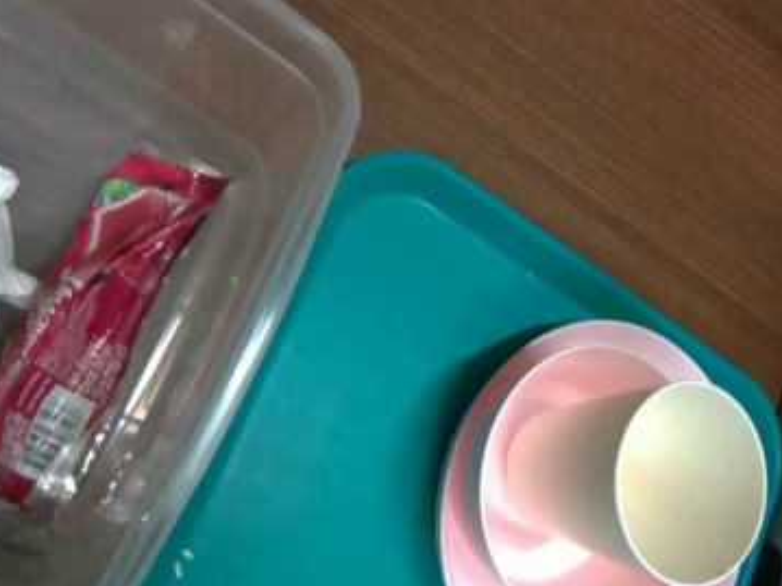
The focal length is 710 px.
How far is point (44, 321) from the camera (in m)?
0.23
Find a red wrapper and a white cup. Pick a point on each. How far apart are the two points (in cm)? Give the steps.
Red wrapper: pixel (59, 369), depth ~ 24.3 cm
White cup: pixel (632, 465), depth ~ 25.4 cm
Gap across the image ~ 20.4 cm
Depth gap = 25.4 - 24.3 = 1.1 cm
Total distance = sqrt(gap across the image**2 + depth gap**2) = sqrt(20.4**2 + 1.1**2) = 20.4 cm
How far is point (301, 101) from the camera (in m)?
0.21
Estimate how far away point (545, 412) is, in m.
0.30
